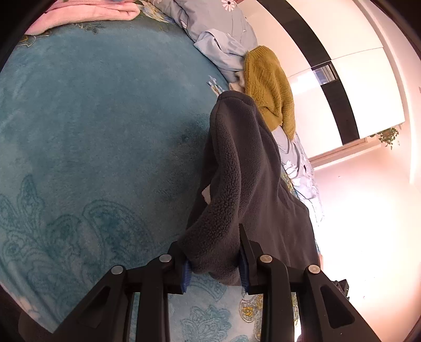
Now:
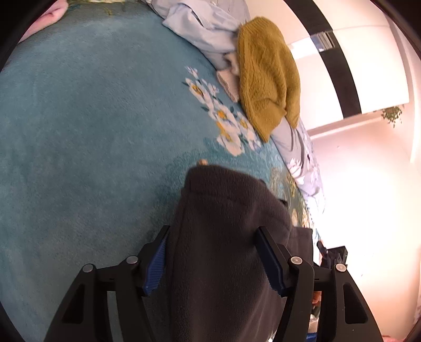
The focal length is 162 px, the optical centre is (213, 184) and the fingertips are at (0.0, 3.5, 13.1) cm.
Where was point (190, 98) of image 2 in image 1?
[211, 92]
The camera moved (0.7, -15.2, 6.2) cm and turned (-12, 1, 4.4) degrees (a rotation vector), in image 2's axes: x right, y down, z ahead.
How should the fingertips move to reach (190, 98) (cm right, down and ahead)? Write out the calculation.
Same point in image 1: (211, 92)
Lens distortion: too large to triangulate
Estimated depth ~ 23.5 cm
Right of the camera ~ -3.6 cm
Down from the camera ~ -14.0 cm
From the fingertips = (right, down, depth) - fingertips = (-3.6, -14.0, 23.5) - (0.0, 3.5, 13.1) = (-3.6, -17.5, 10.4) cm
Between the fingers? no
